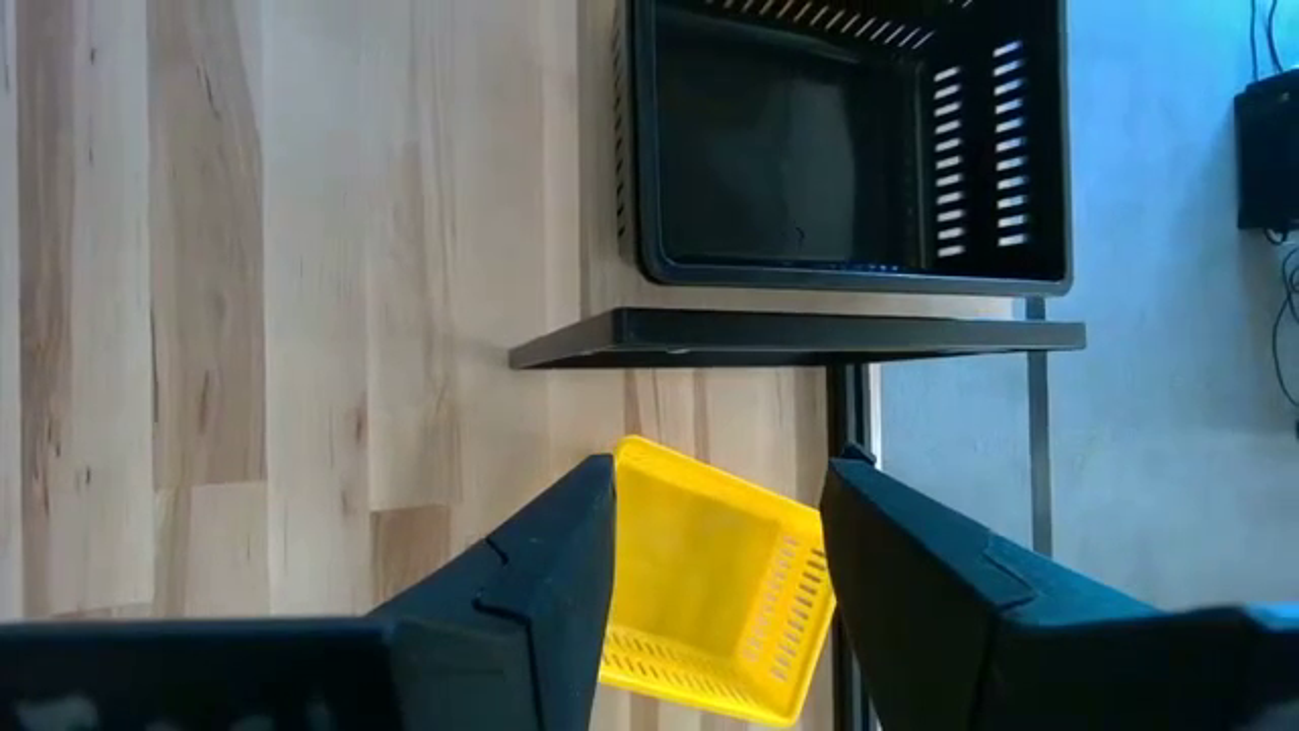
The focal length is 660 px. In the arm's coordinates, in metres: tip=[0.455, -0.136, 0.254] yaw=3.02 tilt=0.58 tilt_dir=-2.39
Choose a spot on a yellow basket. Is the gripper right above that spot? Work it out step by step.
Yellow basket: at (723, 597)
Going straight down, the gripper lands at: (494, 430)
Gap right in the picture ≈ 0.137 m
Gap up in the picture ≈ -0.100 m
Picture right, in the arm's axes = (cos(yaw), sin(yaw)) = (cos(3.02), sin(3.02)) = (-0.993, 0.121)
Picture up, in the arm's axes = (-sin(yaw), cos(yaw)) = (-0.121, -0.993)
Move = gap right × picture right + gap up × picture up = 0.137 × (-0.993, 0.121) + (-0.100) × (-0.121, -0.993) = (-0.124, 0.116) m
Target = tip + move = (0.455, -0.136) + (-0.124, 0.116) = (0.331, -0.020) m
Distance to move = √((-0.124)² + 0.116²) = 0.170 m
Lined up (within 0.02 m)? 0.170 ≥ 0.02, so no
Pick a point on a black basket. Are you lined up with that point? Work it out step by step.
Black basket: at (841, 143)
Going straight down, the gripper lands at: (494, 430)
Gap right in the picture ≈ 0.111 m
Gap up in the picture ≈ 0.118 m
Picture right, in the arm's axes = (cos(yaw), sin(yaw)) = (cos(3.02), sin(3.02)) = (-0.993, 0.121)
Picture up, in the arm's axes = (-sin(yaw), cos(yaw)) = (-0.121, -0.993)
Move = gap right × picture right + gap up × picture up = 0.111 × (-0.993, 0.121) + 0.118 × (-0.121, -0.993) = (-0.125, -0.104) m
Target = tip + move = (0.455, -0.136) + (-0.125, -0.104) = (0.330, -0.240) m
Distance to move = √((-0.125)² + (-0.104)²) = 0.163 m
Lined up (within 0.02 m)? 0.163 ≥ 0.02, so no
